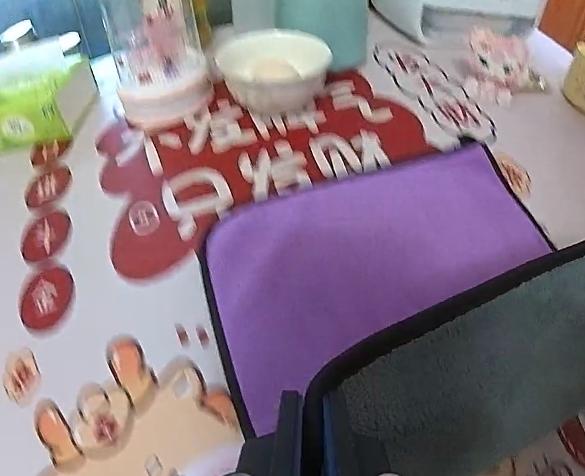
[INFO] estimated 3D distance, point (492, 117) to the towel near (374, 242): 25.7 cm.
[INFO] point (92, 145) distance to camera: 40.3 cm.
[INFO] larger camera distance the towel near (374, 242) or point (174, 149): Point (174, 149).
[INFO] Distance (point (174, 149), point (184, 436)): 26.9 cm.
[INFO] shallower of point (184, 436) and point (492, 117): Point (184, 436).
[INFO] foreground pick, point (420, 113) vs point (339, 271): Point (339, 271).
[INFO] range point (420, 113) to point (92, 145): 35.5 cm.
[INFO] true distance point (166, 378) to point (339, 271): 14.3 cm.
